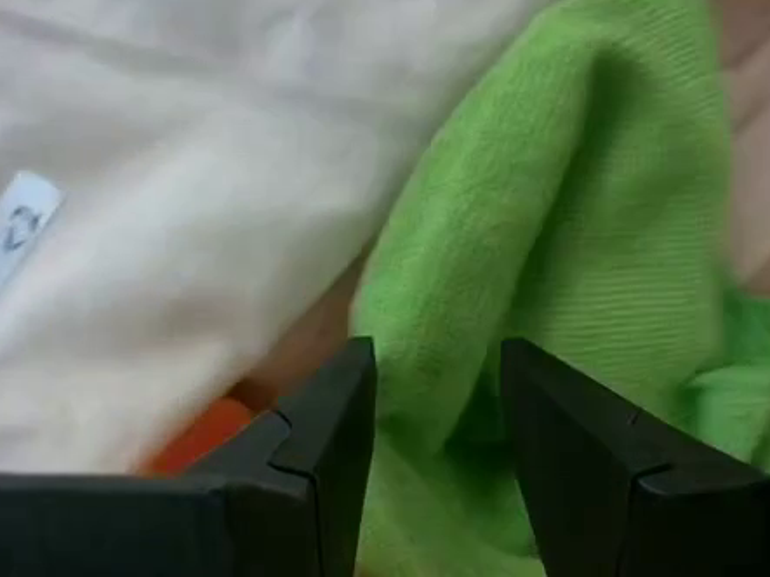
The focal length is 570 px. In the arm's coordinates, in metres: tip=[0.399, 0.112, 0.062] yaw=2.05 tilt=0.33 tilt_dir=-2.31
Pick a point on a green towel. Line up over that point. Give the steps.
Green towel: at (550, 245)
Spot straight below the gripper: (446, 356)
Offset right in the picture ≈ 0.024 m
Offset up in the picture ≈ 0.024 m
Picture right, in the arm's axes = (cos(yaw), sin(yaw)) = (cos(2.05), sin(2.05)) = (-0.461, 0.887)
Picture up, in the arm's axes = (-sin(yaw), cos(yaw)) = (-0.887, -0.461)
Move = offset right × picture right + offset up × picture up = 0.024 × (-0.461, 0.887) + 0.024 × (-0.887, -0.461) = (-0.032, 0.010) m
Goal = tip + move = (0.399, 0.112) + (-0.032, 0.010) = (0.367, 0.122) m
Distance to move = √((-0.032)² + 0.010²) = 0.034 m
Lined up before the move (within 0.02 m)? 0.034 ≥ 0.02, so no
